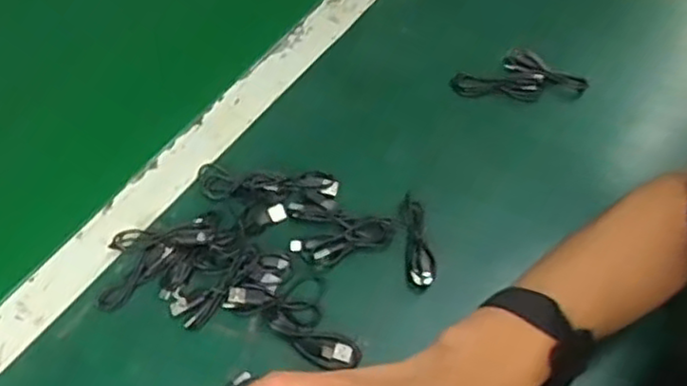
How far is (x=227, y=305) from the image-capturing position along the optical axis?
526 mm

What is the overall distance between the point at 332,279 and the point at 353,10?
26.9cm

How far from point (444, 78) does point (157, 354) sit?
33.9 cm

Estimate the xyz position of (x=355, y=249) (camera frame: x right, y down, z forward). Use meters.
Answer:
(0.009, 0.044, 0.548)

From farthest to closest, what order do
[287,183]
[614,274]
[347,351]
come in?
[287,183] → [347,351] → [614,274]

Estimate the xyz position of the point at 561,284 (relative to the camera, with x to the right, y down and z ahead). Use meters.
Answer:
(0.139, 0.059, 0.452)

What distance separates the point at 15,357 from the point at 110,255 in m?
0.10

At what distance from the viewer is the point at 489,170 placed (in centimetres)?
64.9

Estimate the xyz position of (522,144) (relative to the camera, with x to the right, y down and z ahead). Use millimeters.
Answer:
(161, -44, 639)

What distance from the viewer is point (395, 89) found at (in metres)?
0.63

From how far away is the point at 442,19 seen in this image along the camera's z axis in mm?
651

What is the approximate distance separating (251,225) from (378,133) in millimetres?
159

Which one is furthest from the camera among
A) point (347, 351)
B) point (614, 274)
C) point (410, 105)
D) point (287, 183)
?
point (410, 105)

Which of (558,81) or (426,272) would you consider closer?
(426,272)

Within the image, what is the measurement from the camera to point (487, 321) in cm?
40.6

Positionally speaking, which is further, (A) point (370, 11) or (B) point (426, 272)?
(A) point (370, 11)

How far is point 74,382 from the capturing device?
0.51 metres

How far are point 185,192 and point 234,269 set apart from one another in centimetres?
8.1

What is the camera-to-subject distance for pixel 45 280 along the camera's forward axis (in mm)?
539

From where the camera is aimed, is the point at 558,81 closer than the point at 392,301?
No

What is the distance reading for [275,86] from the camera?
0.63 meters

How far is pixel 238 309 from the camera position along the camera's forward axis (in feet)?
1.72

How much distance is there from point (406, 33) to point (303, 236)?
22.6 cm
